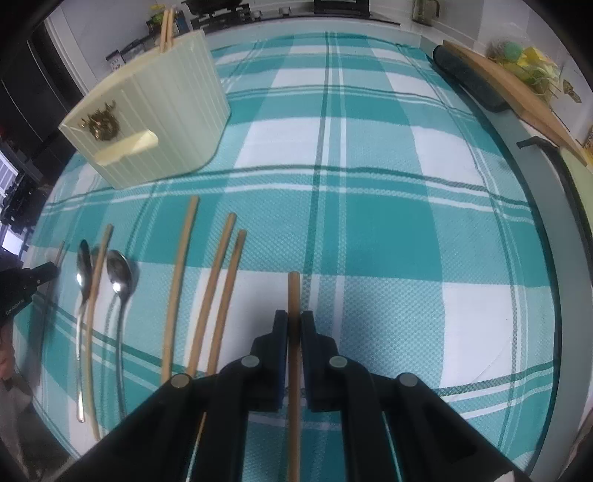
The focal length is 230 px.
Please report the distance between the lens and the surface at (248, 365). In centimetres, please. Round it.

In camera coordinates, the surface at (248, 365) has a depth of 7 centimetres.

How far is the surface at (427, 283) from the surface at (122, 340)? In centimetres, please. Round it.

A string stretched from the surface at (427, 283) to the surface at (122, 340) would measure 24 centimetres.

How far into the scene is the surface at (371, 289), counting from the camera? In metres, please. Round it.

The camera sees the surface at (371, 289) at a depth of 0.14 metres.

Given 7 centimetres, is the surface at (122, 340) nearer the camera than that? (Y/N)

N

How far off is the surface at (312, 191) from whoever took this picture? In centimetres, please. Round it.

The camera is separated from the surface at (312, 191) by 18 centimetres.

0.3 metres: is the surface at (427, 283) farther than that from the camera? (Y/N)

N

